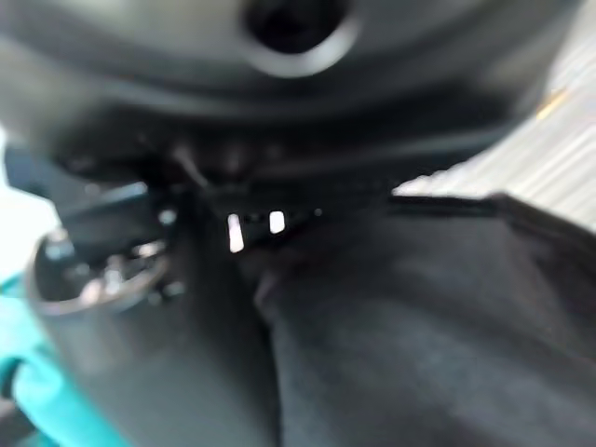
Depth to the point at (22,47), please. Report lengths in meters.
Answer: About 0.043 m from the camera.
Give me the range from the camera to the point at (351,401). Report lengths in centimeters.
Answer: 10.4 cm.
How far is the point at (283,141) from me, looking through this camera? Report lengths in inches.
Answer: The camera is 2.7 in from the point at (283,141).
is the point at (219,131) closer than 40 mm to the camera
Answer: No
